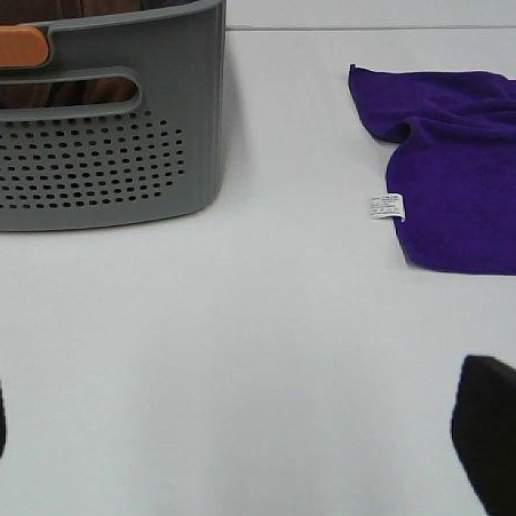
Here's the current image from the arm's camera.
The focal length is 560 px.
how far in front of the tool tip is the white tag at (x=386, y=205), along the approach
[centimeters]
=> 37.9 cm in the pointing direction.
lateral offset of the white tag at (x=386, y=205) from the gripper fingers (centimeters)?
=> 14.4 cm right, approximately.
